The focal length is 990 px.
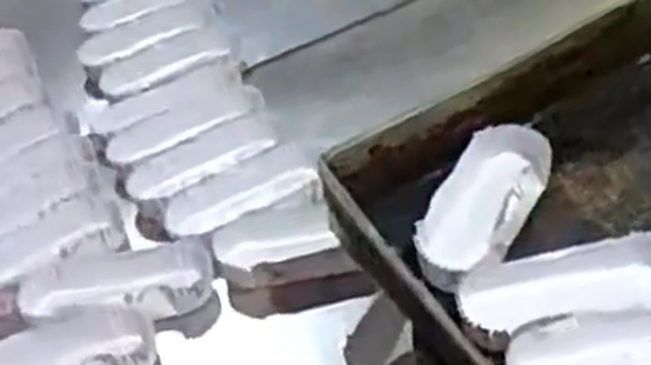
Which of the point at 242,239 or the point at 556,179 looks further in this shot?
the point at 242,239

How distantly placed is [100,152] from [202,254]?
7.83 inches

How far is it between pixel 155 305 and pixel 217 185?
14.1 centimetres

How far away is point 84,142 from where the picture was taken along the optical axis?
3.100ft

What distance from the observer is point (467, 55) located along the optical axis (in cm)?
105.2

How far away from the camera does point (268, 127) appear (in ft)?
3.02

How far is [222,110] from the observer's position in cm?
93.6

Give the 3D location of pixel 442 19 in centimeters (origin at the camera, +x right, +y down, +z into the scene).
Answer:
(13.0, -18.1, 109.2)

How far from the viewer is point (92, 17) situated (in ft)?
3.71

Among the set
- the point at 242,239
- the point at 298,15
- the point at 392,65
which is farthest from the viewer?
the point at 298,15

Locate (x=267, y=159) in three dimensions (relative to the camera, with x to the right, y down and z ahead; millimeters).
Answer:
(-52, -21, 880)

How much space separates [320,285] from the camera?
2.545ft

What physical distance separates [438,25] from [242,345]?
1.604ft

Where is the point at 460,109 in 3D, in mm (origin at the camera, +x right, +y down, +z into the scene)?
(98, -53, 714)

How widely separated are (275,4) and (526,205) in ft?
1.92

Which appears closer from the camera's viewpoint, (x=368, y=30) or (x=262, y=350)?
(x=262, y=350)

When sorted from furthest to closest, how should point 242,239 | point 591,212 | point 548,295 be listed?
1. point 242,239
2. point 591,212
3. point 548,295

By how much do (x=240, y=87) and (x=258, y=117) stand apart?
0.156ft

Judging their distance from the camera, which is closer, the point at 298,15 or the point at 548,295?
the point at 548,295

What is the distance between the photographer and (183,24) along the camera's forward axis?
1.09 m

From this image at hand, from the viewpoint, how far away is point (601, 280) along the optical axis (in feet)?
2.06

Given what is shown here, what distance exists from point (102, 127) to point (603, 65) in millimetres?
478

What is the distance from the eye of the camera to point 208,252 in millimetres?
794
